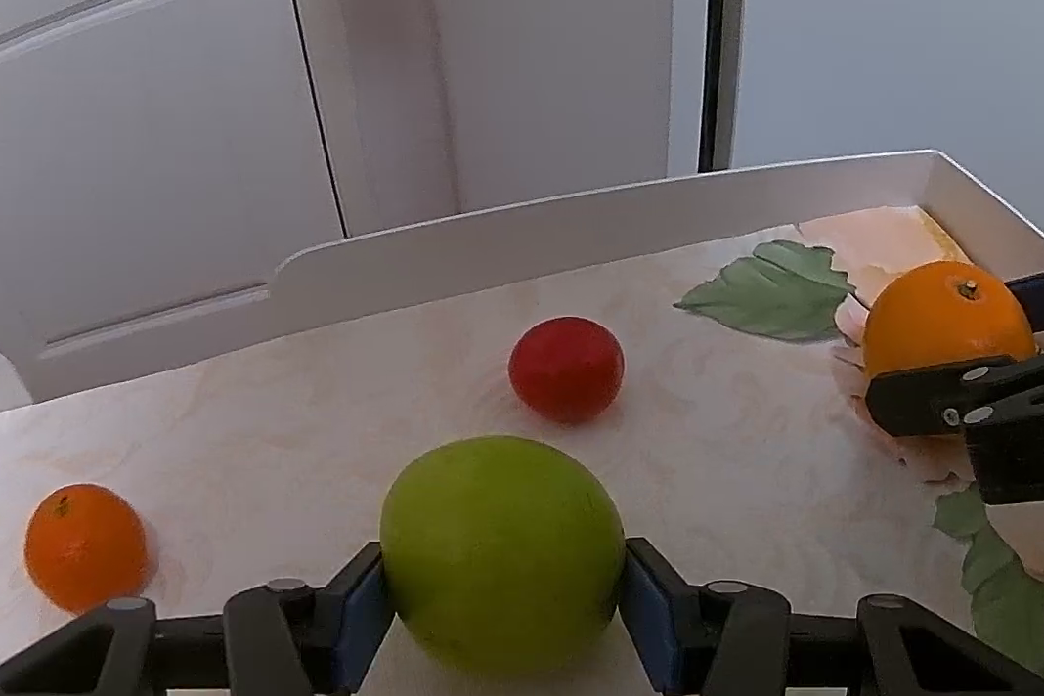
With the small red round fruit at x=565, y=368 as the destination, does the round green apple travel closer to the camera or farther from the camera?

farther

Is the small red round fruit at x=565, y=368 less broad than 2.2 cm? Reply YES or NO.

NO

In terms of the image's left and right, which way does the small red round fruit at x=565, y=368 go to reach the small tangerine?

left

